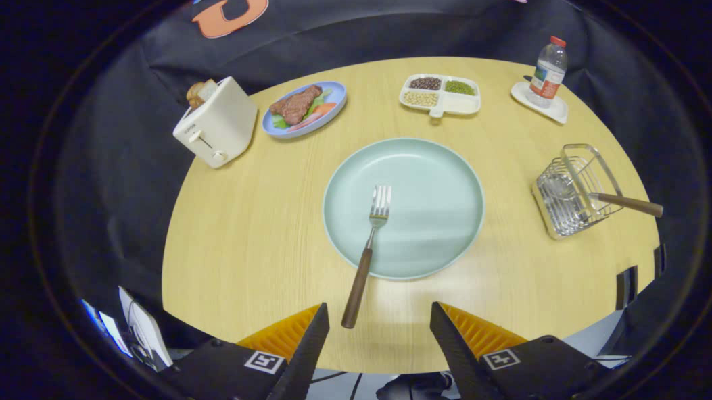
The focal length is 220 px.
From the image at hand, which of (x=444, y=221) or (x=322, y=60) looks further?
(x=322, y=60)

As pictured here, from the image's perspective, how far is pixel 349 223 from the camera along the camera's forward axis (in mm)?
277

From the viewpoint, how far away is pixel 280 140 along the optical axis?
1.419 ft

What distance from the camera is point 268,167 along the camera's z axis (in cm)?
39.6

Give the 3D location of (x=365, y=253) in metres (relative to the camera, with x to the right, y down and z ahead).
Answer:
(0.009, 0.064, 0.224)

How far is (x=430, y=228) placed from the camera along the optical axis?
24.7 cm

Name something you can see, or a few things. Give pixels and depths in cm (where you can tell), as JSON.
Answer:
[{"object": "water bottle", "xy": [547, 71]}, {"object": "wire cutlery holder", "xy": [571, 194]}, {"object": "pale green plate", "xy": [432, 188], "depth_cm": 27.4}, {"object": "white toaster", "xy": [216, 121], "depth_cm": 31.9}, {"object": "fork", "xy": [366, 255], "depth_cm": 22.1}, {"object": "spoon", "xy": [611, 199]}]

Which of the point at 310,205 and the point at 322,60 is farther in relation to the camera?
the point at 322,60

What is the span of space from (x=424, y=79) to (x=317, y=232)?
435mm

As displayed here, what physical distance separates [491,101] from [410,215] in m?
0.346

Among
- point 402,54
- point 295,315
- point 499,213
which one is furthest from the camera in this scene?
point 402,54

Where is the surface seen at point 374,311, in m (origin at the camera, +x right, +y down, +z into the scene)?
(0.017, 0.146, 0.219)

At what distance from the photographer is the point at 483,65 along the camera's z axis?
1.435ft

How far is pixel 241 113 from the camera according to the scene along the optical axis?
40.9 cm

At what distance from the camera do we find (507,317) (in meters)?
0.165

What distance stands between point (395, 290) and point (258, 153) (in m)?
0.405

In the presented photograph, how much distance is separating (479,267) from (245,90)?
0.941 m

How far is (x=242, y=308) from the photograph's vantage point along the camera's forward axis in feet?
0.846
